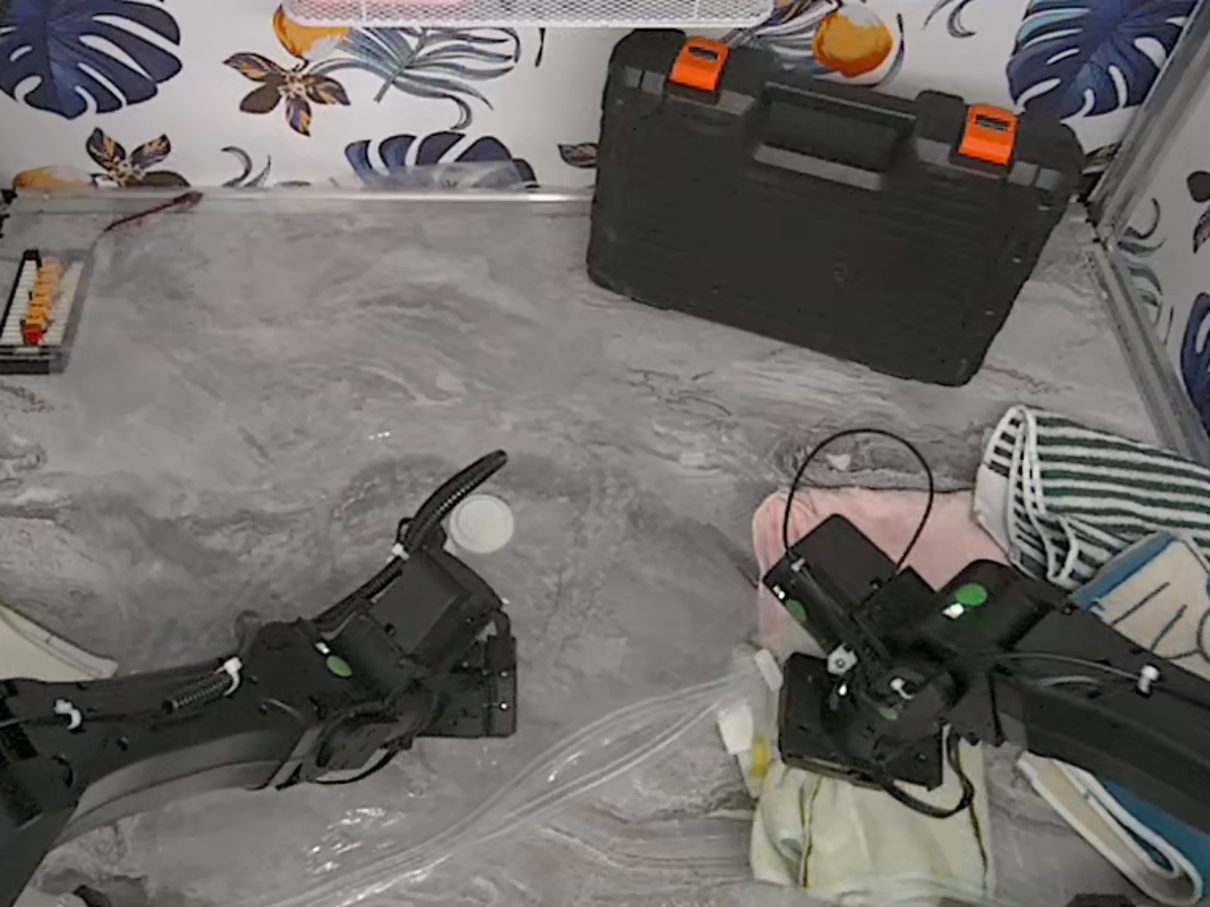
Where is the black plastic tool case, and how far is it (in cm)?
(910, 236), 93.6 cm
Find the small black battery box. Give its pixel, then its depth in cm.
(35, 323), 111.2 cm
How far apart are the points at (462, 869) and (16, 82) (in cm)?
83.8
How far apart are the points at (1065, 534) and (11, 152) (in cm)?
105.3
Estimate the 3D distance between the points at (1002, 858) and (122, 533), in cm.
72.1
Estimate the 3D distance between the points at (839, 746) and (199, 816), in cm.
44.9
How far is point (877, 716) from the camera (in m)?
0.68
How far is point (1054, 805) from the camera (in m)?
0.85
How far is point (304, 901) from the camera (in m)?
0.81
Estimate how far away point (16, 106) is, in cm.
118.4
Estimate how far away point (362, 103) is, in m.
1.18
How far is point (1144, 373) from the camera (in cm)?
113.2
